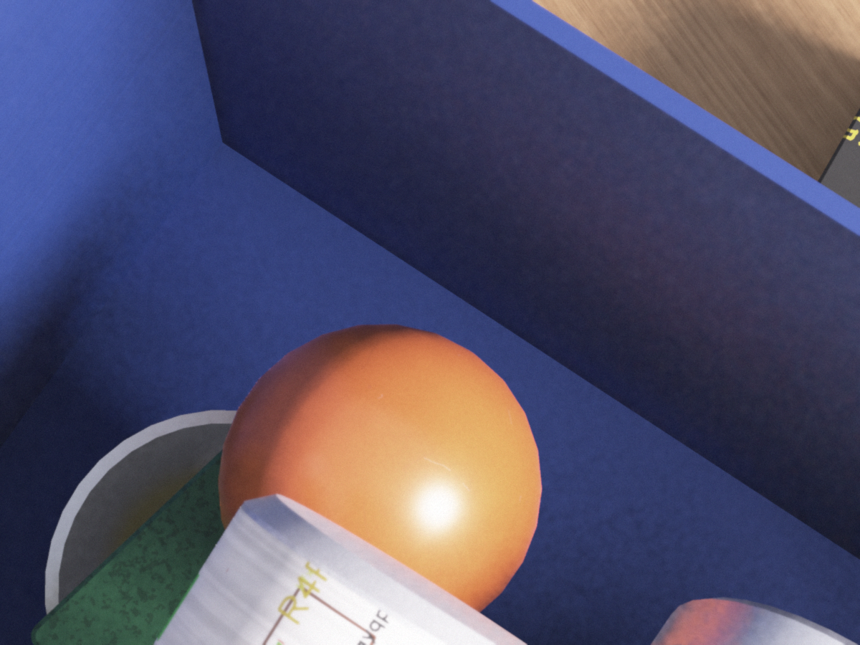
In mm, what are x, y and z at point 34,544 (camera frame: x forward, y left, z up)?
(706, 97, -54)

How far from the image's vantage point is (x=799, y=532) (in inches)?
27.86

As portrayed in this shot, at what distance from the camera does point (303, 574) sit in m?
0.472

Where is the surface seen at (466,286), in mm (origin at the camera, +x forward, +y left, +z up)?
(706, -9, 9)

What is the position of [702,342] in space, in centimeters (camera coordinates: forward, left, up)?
(62.1, -5.9, -0.4)

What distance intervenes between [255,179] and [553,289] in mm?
105

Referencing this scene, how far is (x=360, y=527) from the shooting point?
0.564 m

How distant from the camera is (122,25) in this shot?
1.957ft

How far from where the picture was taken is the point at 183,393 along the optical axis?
28.16 inches

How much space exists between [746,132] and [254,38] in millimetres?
162

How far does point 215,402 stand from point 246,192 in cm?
5.5

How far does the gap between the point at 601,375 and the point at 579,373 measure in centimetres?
1.3

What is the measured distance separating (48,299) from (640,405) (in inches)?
5.78

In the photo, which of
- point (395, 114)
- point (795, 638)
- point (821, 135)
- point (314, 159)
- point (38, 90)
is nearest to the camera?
point (795, 638)

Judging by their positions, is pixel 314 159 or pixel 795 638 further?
pixel 314 159

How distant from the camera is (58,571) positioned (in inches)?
25.52

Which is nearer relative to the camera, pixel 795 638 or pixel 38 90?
pixel 795 638

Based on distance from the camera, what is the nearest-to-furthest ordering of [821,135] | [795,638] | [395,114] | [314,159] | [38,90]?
[795,638]
[38,90]
[395,114]
[314,159]
[821,135]

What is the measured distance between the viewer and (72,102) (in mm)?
597

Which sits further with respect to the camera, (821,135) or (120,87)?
(821,135)

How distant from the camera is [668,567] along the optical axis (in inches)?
27.77

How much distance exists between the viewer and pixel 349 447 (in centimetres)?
56.5

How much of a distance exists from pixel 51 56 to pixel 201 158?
156mm
